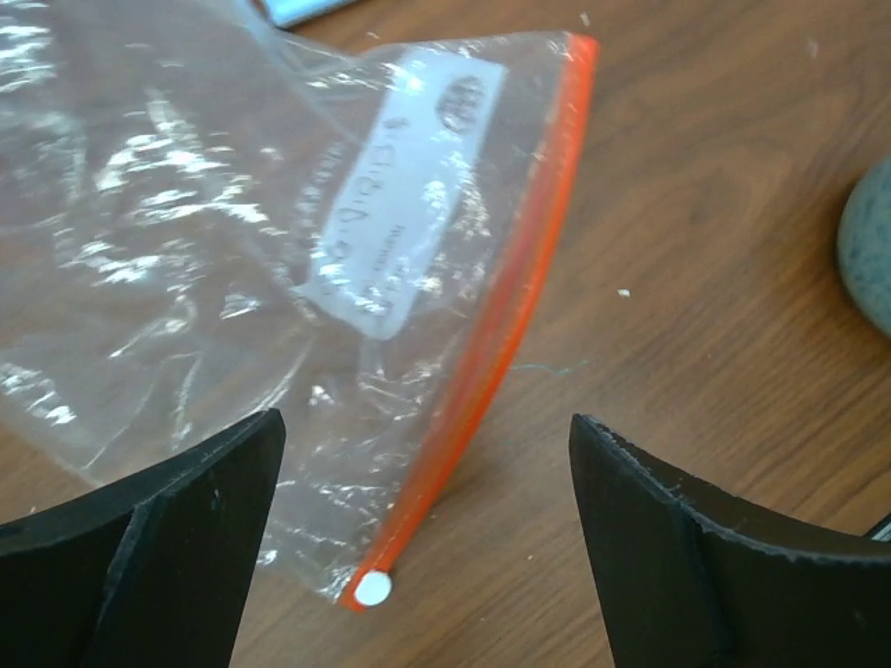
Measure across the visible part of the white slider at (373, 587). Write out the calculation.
Real span: about 1.8 cm
Opposite edges: (358, 603), (388, 574)
Span in the image = sqrt((388 - 358)^2 + (603 - 574)^2) = 42 px
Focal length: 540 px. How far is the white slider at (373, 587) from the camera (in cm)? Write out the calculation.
Distance from the camera = focal length * real span / span in the image = 540 * 1.8 / 42 = 23.1 cm
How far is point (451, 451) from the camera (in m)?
0.222
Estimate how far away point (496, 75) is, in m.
0.241
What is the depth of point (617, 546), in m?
0.108
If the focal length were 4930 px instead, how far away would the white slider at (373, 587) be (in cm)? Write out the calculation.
Distance from the camera = focal length * real span / span in the image = 4930 * 1.8 / 42 = 211.3 cm
